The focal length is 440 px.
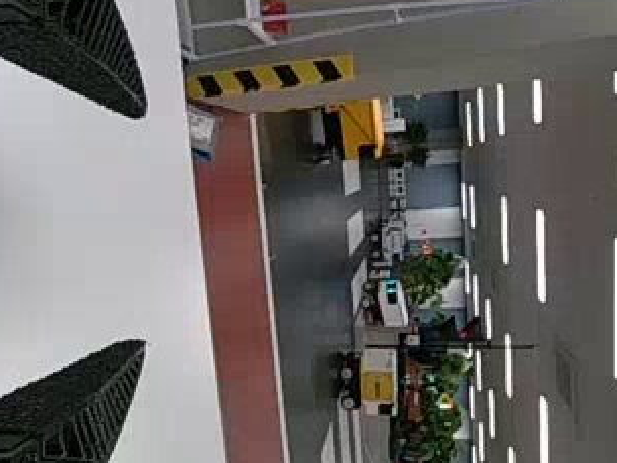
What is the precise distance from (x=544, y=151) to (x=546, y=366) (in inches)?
112.26

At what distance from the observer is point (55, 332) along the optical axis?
285 millimetres

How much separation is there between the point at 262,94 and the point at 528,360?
631.6 centimetres

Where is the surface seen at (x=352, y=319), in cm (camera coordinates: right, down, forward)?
(66.8, 134.1, 668.7)

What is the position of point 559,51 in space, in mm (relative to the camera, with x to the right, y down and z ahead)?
(1074, -771, 1830)

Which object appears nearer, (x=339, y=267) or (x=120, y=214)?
(x=120, y=214)

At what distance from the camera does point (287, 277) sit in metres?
3.695

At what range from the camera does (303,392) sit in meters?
3.927

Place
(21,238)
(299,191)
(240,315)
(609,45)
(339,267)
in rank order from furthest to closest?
(339,267), (299,191), (240,315), (609,45), (21,238)

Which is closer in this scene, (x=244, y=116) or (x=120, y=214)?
(x=120, y=214)

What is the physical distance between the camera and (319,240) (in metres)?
4.913

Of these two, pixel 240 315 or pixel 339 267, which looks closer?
pixel 240 315

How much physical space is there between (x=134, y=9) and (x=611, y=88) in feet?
14.172

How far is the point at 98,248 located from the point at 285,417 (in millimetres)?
3399

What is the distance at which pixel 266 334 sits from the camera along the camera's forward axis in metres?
3.148

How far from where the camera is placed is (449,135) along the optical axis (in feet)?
27.578

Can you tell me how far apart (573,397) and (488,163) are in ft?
14.616

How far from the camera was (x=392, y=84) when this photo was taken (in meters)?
2.236

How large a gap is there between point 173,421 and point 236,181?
95.12 inches

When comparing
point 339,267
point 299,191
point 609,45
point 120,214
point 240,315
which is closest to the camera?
point 120,214

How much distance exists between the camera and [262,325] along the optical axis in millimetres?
3069

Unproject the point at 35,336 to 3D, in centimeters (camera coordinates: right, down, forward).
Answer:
(-16.5, 6.3, 27.0)

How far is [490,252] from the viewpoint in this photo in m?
7.998
